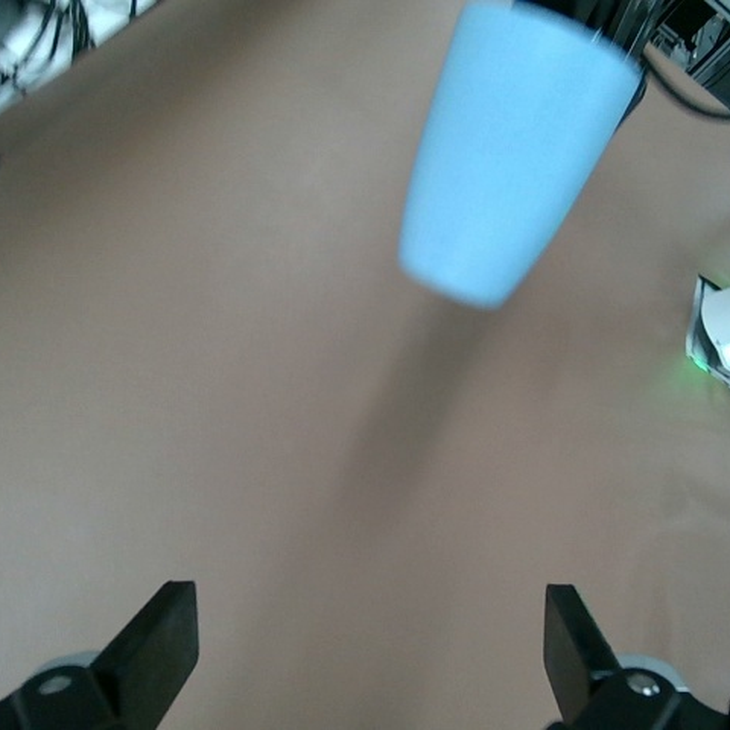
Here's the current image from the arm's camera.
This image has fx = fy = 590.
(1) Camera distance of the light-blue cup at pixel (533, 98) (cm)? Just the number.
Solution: 20.4
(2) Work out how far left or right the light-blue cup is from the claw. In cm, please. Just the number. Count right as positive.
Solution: +5.3
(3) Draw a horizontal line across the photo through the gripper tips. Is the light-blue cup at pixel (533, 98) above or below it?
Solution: above
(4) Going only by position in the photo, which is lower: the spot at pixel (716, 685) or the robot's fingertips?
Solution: the spot at pixel (716, 685)
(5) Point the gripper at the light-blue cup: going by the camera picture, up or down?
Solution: up
